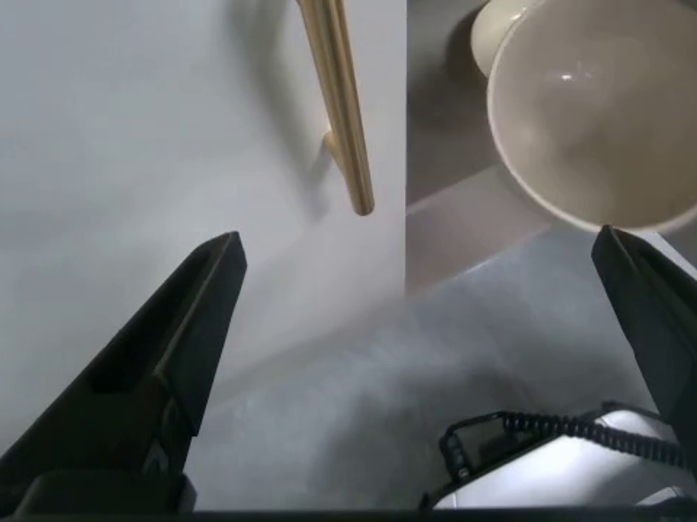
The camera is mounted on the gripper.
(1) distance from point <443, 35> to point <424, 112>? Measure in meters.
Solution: 0.078 meters
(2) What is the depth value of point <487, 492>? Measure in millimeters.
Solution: 490 millimeters
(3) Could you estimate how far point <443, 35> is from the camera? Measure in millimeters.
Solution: 417 millimeters
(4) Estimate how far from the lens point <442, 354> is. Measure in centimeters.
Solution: 76.1 centimeters
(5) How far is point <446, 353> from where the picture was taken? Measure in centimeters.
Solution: 76.1 centimeters
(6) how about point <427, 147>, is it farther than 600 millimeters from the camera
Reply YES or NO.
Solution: NO
